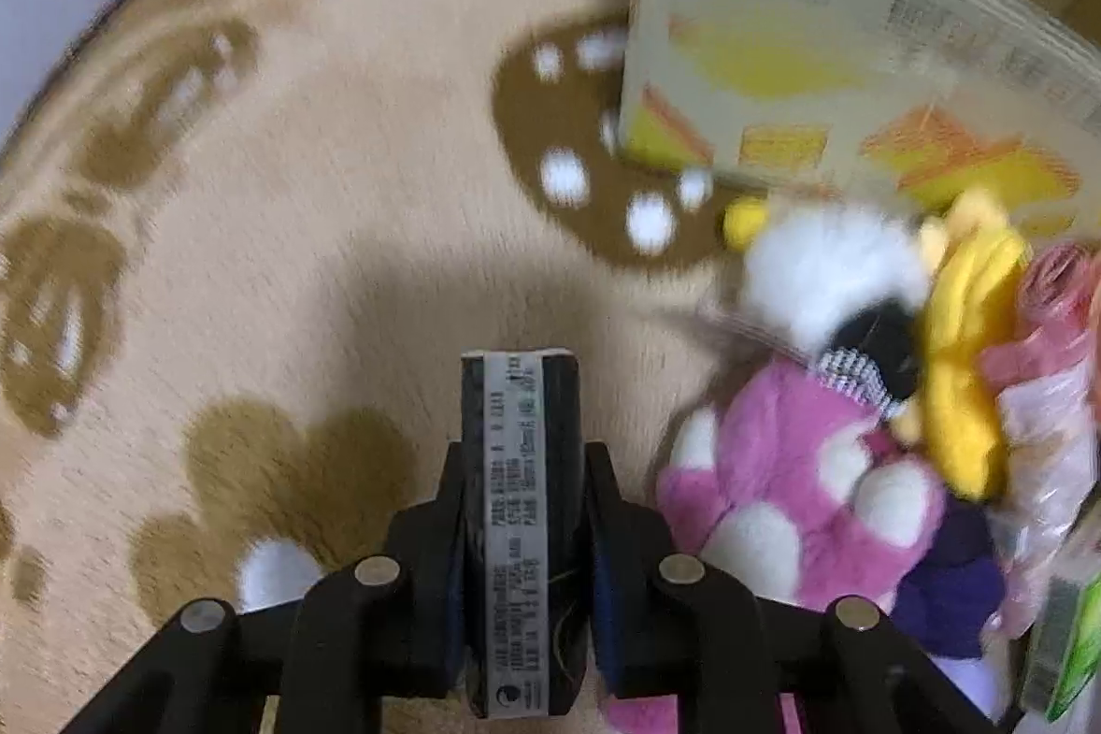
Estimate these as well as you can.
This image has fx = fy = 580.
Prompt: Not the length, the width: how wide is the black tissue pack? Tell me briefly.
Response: Maybe 0.018 m.

